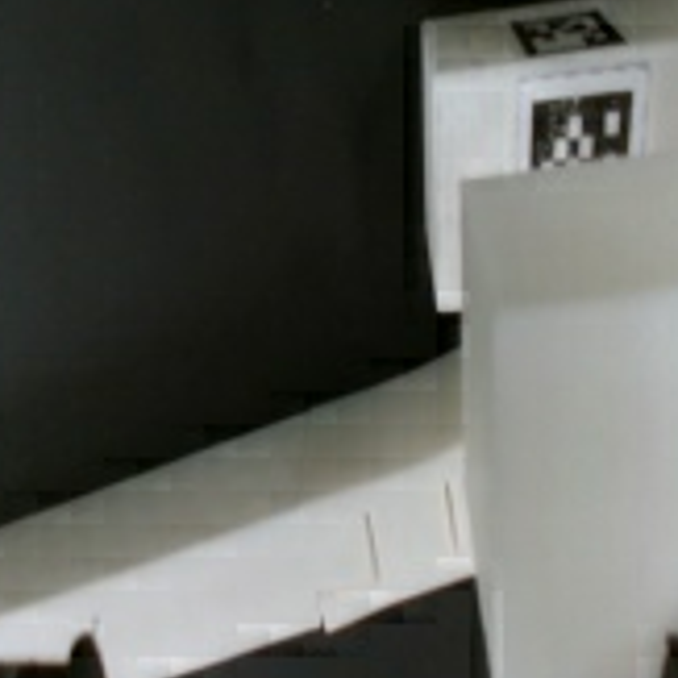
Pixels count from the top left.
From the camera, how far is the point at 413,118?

16.7 centimetres.

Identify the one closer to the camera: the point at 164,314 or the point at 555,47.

The point at 555,47.

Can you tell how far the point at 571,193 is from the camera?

9.4 centimetres.

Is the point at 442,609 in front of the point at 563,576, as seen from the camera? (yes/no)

No.

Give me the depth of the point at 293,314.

18.0 centimetres.

